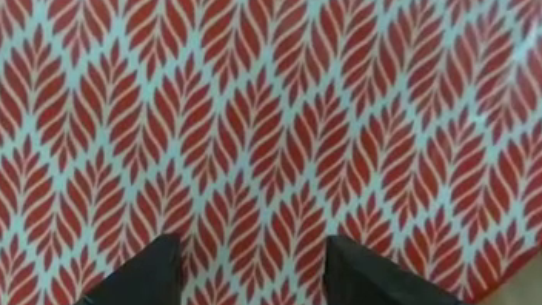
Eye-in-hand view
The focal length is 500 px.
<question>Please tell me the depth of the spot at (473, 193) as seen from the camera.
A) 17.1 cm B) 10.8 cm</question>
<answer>B</answer>
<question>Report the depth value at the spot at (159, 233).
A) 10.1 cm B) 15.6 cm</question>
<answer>A</answer>
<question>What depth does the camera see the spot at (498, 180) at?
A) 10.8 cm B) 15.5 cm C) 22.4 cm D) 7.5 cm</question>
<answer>A</answer>
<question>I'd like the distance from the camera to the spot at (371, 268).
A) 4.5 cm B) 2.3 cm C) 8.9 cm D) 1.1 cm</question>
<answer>C</answer>
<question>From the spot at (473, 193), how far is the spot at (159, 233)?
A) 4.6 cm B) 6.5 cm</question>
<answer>B</answer>
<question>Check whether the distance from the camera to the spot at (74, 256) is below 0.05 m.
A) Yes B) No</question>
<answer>B</answer>
